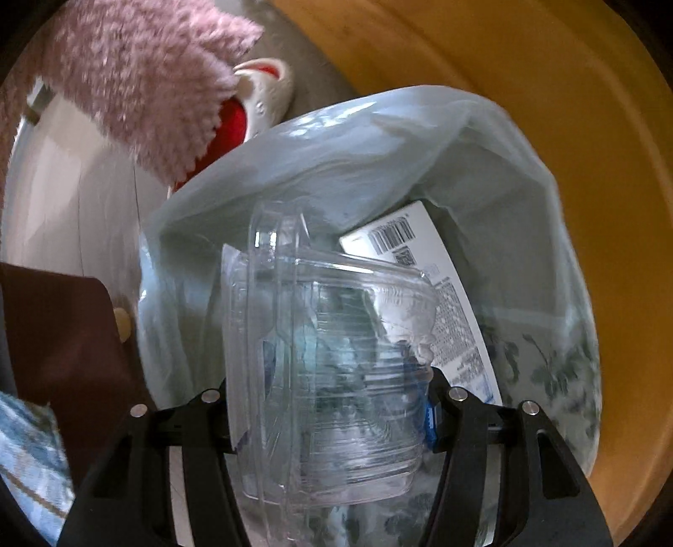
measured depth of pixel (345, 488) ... 3 inches
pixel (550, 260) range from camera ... 4 inches
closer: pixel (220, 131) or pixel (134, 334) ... pixel (220, 131)
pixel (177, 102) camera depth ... 5 inches
